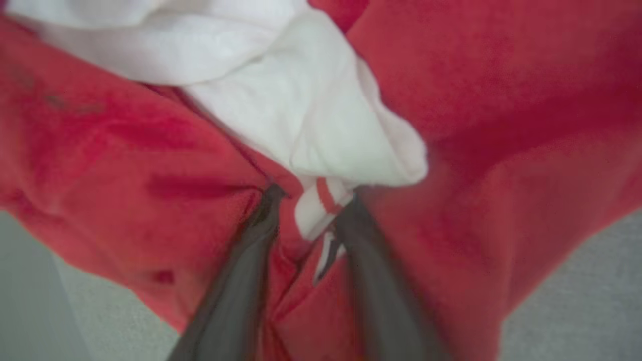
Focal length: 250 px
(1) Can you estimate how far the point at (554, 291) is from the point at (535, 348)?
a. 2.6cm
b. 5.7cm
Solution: a
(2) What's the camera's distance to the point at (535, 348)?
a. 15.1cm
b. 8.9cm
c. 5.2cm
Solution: b
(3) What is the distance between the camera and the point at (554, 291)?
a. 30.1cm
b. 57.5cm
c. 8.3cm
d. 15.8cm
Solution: c
